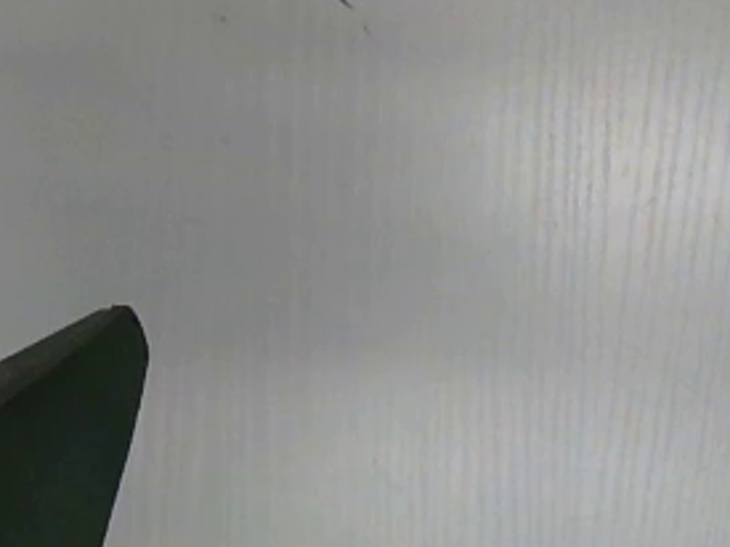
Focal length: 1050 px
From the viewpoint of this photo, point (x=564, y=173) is 29.2 cm away.
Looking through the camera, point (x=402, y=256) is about 29.7 cm away.
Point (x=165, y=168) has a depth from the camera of 29.3 cm.
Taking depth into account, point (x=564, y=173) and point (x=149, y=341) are 12.6 cm apart.
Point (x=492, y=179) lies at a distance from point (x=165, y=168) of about 9.1 cm.
